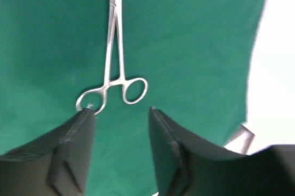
Please check if the fingers are aligned to the cloth at pixel (20, 36) within 5 cm. Reply YES or NO.

NO.

In the direction the gripper is pointing, how far off is the cloth at pixel (20, 36)? Answer in centimeters. Roughly is fine.

Still 3 cm.

